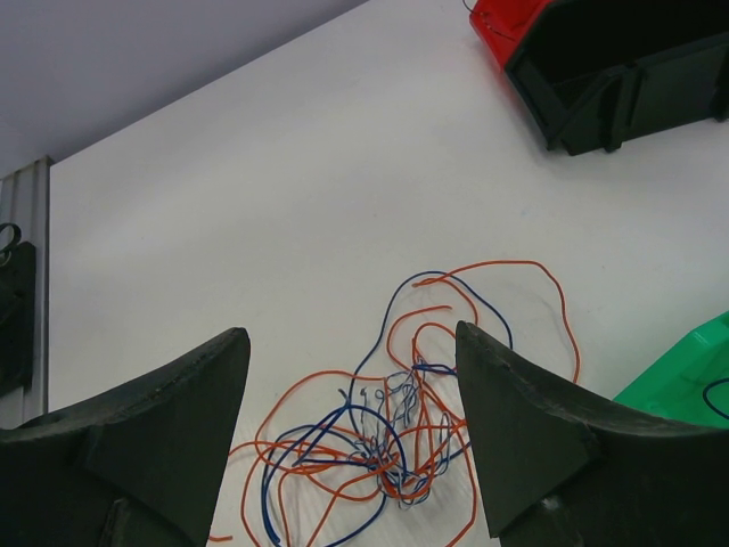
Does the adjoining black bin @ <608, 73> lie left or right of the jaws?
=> right
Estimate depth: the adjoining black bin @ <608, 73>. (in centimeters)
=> 31.4 cm
